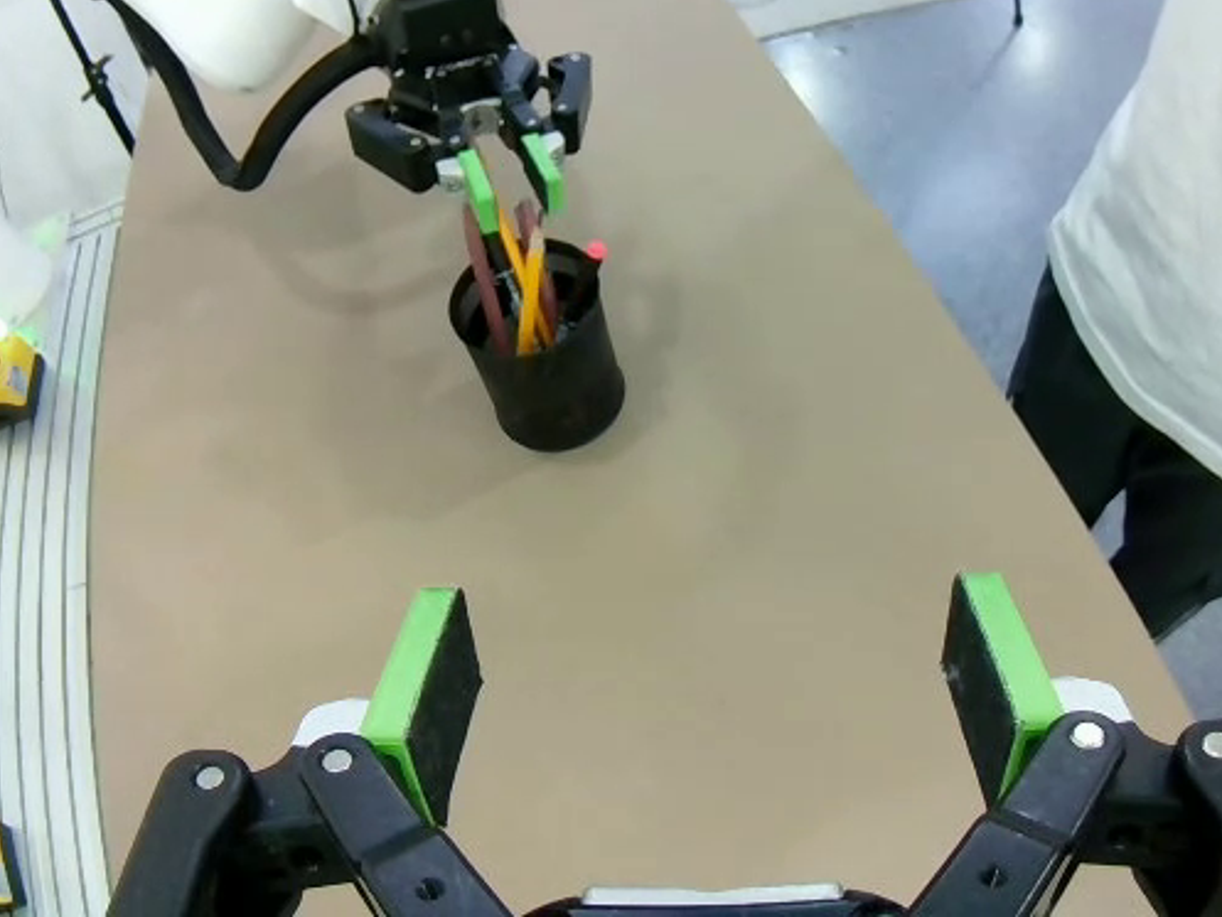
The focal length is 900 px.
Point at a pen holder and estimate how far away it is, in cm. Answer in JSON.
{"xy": [556, 399], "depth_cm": 48.5}
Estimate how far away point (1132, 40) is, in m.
2.264
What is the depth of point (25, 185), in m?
1.545
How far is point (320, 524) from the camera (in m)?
0.506
